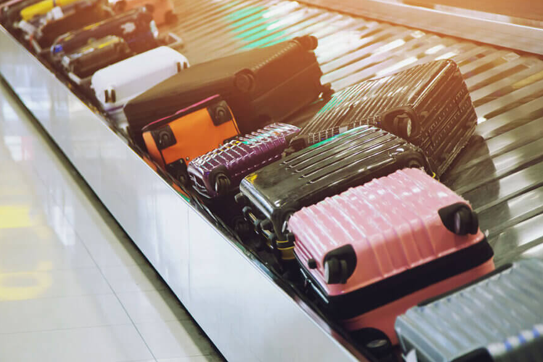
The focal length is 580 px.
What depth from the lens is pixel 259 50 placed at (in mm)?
3265

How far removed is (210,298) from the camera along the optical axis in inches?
93.3

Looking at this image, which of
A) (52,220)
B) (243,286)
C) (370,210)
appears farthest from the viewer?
(52,220)

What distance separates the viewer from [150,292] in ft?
9.79

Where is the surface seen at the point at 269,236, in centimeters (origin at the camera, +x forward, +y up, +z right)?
(191, -18, -1)

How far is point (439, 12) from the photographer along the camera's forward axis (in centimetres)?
395

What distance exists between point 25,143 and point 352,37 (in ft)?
9.54

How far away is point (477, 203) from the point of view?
2.18 m

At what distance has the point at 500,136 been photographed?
258cm

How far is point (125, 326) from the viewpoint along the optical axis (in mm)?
2726

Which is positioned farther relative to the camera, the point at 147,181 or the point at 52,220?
the point at 52,220

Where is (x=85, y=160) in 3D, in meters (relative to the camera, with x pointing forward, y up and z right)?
(4.06, 0.14, -1.29)

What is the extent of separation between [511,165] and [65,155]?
11.8 ft

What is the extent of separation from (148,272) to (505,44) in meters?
2.52

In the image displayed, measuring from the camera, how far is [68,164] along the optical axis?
182 inches

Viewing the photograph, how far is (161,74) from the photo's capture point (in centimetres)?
377

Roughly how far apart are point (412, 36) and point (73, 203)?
2.60 meters

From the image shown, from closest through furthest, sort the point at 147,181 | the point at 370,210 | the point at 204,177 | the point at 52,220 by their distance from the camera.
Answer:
1. the point at 370,210
2. the point at 204,177
3. the point at 147,181
4. the point at 52,220

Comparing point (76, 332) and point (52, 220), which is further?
point (52, 220)

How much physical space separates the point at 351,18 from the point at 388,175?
3.11 metres

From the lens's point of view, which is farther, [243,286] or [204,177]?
[204,177]

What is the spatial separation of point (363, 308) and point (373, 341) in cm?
10

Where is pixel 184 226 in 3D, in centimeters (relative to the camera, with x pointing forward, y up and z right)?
(246, -19, -37)
